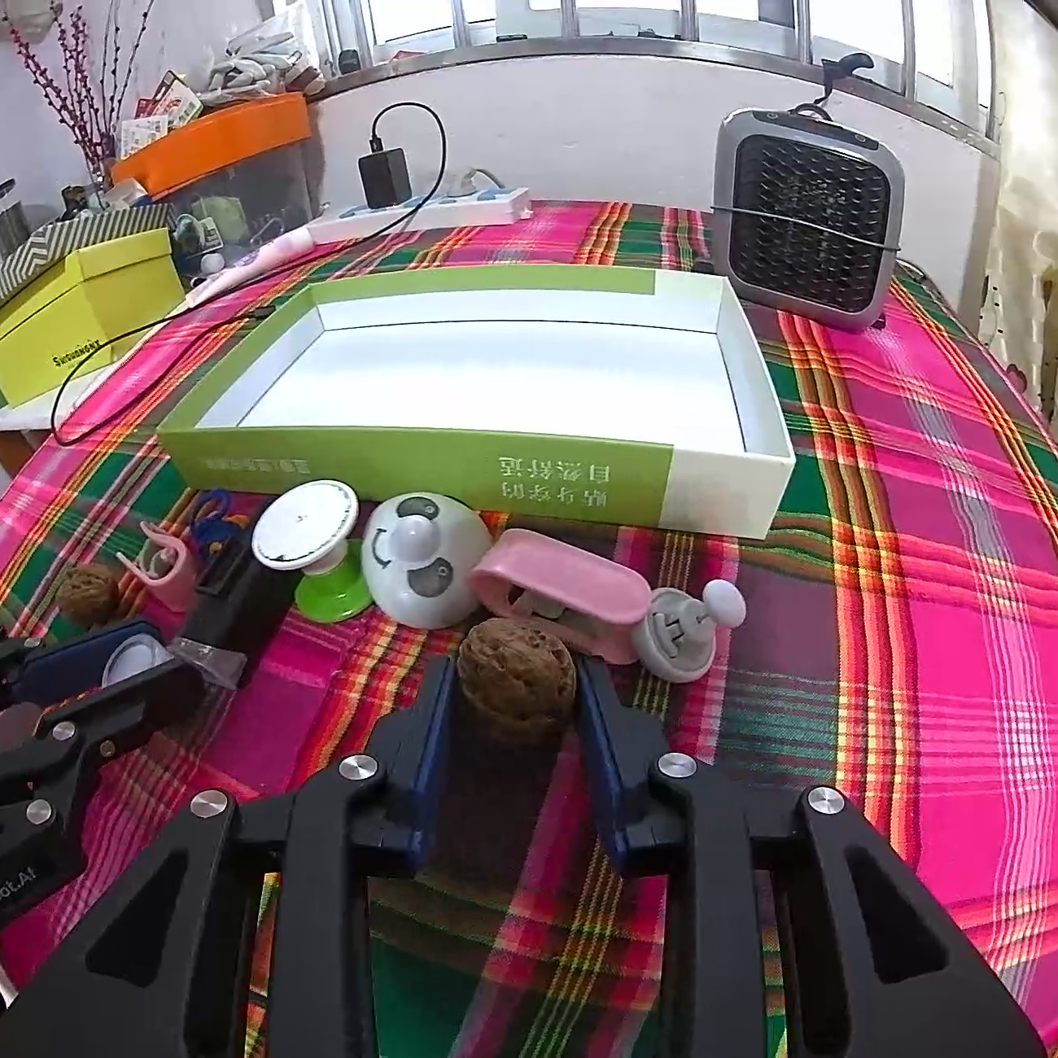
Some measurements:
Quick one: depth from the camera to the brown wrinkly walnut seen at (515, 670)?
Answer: 11 centimeters
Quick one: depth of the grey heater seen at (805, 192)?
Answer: 19 centimeters
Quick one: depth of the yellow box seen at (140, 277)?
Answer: 36 centimeters
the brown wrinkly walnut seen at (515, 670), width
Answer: 3 centimeters
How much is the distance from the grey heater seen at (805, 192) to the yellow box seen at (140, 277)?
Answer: 59 centimeters
